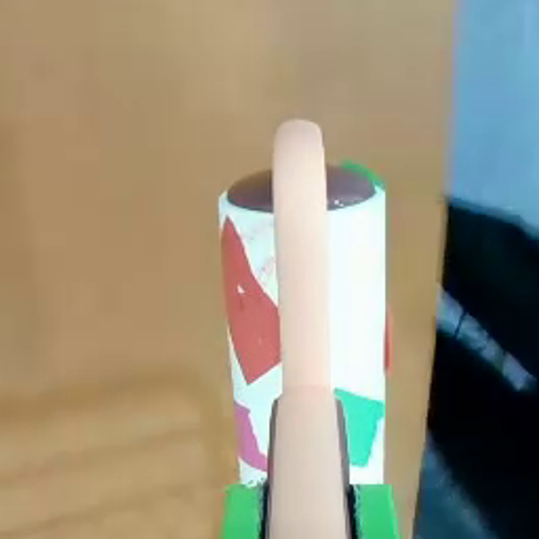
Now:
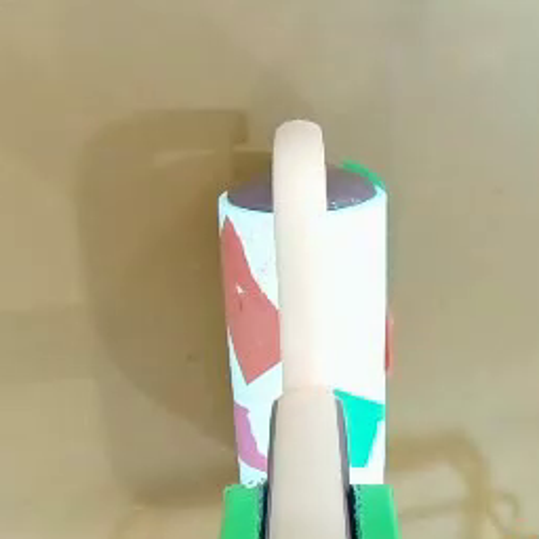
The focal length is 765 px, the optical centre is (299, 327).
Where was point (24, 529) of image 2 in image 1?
out of view
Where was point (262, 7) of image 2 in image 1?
out of view
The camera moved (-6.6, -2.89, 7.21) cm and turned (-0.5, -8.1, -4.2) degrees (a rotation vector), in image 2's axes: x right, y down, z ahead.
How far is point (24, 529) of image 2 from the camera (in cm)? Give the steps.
Same point in image 1: out of view, so can't triangulate
Depth ≈ 25.1 cm
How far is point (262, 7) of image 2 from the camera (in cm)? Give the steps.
Same point in image 1: out of view, so can't triangulate
Depth ≈ 20.3 cm
